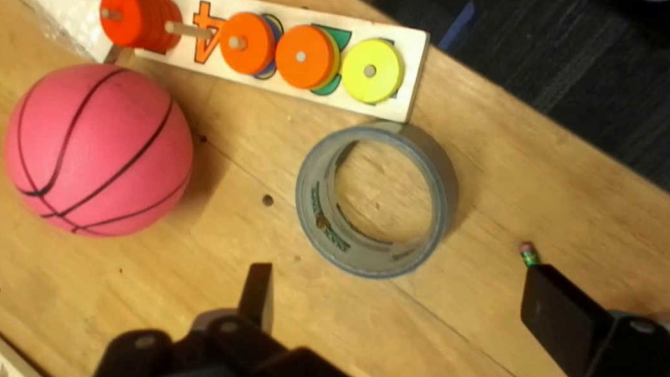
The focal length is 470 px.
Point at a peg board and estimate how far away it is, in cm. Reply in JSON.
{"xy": [208, 8], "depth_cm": 31.8}
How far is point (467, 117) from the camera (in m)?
0.28
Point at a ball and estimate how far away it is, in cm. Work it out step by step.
Location: (100, 140)
Opposite edges: (98, 65), (98, 236)
Size in the image = 236 - 65 = 171 px
Physical size ≈ 10.9 cm
Distance from the camera = focal length · physical size / size in the image = 470 · 10.9 / 171 = 30.0 cm
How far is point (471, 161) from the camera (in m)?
0.29
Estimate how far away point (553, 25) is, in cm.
102.7
